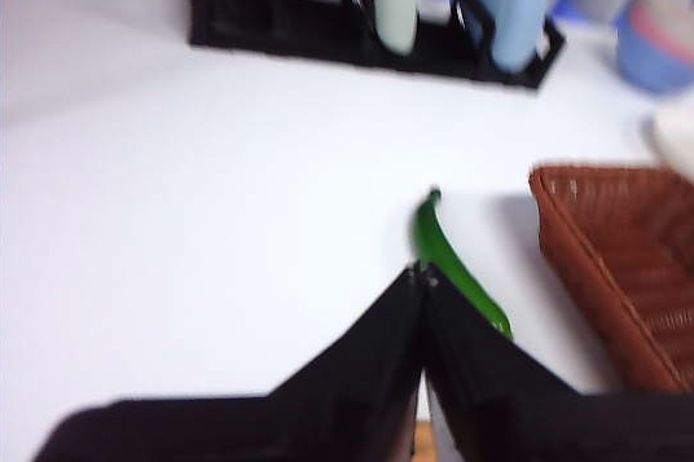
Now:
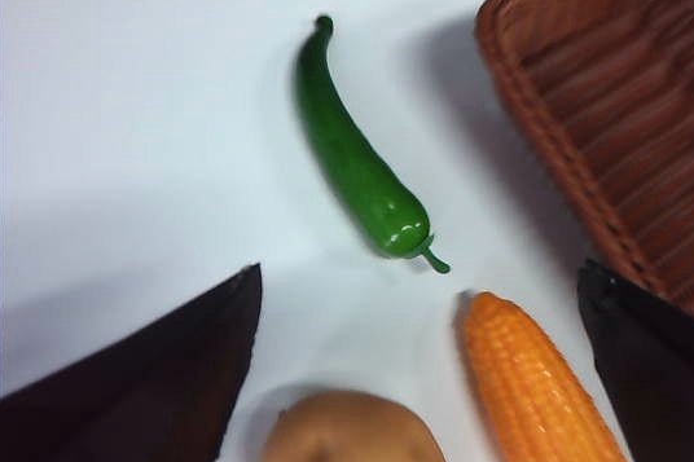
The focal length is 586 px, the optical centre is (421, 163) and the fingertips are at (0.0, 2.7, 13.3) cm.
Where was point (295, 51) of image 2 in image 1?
[415, 207]
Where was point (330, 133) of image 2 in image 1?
[437, 257]
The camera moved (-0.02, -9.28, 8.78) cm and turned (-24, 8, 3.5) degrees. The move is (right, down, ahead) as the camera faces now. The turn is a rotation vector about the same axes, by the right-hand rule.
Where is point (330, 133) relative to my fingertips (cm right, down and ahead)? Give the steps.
Match in image 1: (437, 257)
Lens distortion: small
Without the rotation = (437, 257) rotated by (24, -8, -3.5) degrees = (351, 8)
Shift in y = 8 - 133 = -125 px
Pixels from centre = 8 - 163 = -155 px
Depth = (focal length · move down - pixels from centre · move ahead) / shift = (586 · (-9.28) - (-155) · 8.78) / (-125) = (-5438.08 - (-1360.9)) / (-125) = -4077.18 / (-125) = 32.6 cm
Right of the camera = (x - centre x) · depth / focal length = (330 - 421) · 32.6 / 586 = -5.1 cm
Down from the camera = (y - centre y) · depth / focal length = (133 - 163) · 32.6 / 586 = -1.7 cm
Offset = (right, down, depth) - fingertips = (-5.1, -1.7, 32.6) - (0.0, 2.7, 13.3) = (-5.1, -4.4, 19.3) cm
If I closed now, would that point be between the fingertips? no
